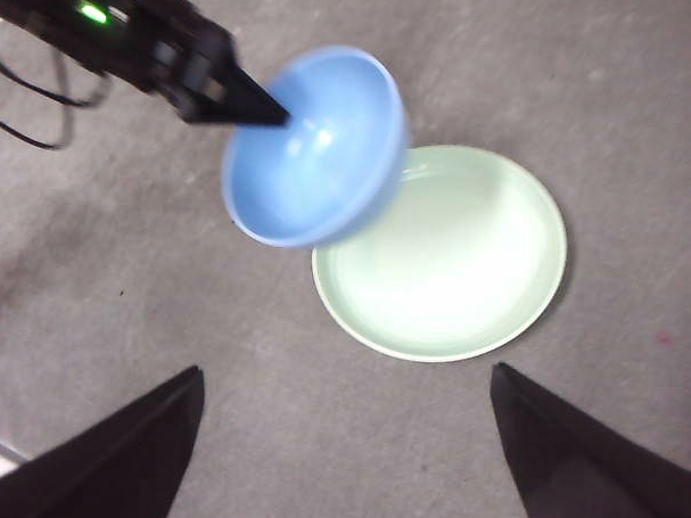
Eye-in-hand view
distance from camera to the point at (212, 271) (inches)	18.7
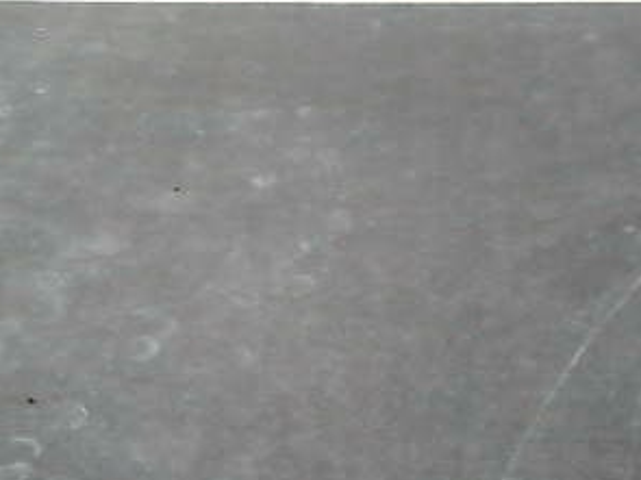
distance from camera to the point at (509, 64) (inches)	23.6
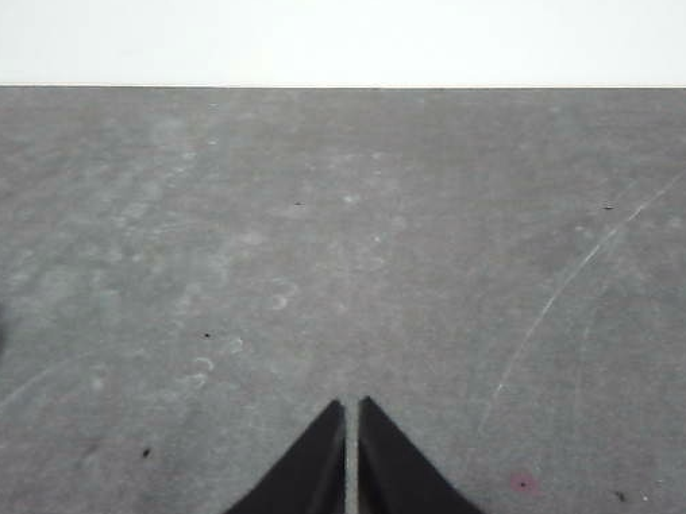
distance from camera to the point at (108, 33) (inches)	26.8
